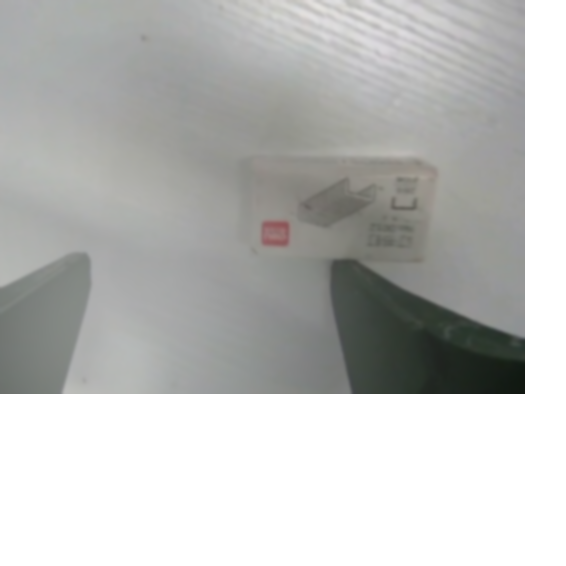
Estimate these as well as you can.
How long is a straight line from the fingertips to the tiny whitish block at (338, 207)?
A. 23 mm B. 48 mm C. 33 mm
B.
